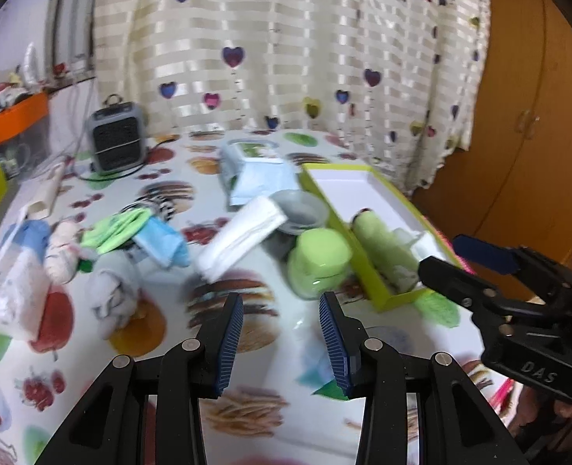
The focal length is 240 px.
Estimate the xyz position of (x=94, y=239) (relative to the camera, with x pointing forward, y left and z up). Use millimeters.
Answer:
(202, 209, -7)

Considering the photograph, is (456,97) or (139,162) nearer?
(139,162)

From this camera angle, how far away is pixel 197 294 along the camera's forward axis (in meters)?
0.230

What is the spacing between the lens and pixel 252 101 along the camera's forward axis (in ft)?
2.034

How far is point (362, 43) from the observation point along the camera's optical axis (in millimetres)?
560

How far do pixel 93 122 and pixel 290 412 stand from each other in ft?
1.631

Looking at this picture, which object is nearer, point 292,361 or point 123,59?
point 292,361

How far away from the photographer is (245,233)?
0.225 metres

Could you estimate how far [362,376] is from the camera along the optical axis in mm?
67

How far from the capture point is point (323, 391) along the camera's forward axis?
0.571 ft

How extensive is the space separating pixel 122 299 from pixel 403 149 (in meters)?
1.040

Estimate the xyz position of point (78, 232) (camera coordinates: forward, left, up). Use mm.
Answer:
(209, 249, 2)

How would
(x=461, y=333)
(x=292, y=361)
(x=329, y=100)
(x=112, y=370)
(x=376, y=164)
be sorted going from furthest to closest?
(x=376, y=164) > (x=329, y=100) > (x=461, y=333) > (x=292, y=361) > (x=112, y=370)

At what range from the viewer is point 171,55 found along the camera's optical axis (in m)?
0.427

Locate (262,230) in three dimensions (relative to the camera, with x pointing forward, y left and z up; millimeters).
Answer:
(224, 22, 2)

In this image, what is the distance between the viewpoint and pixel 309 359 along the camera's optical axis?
19.7 cm

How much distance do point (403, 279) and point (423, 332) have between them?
0.071m

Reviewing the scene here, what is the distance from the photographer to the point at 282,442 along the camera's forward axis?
0.442ft

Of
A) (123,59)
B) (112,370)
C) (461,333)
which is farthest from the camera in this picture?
(123,59)

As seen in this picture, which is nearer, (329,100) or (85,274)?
(85,274)

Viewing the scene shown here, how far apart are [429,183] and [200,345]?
3.695 ft

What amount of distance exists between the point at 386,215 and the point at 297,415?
335mm

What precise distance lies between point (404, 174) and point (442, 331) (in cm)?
92.9
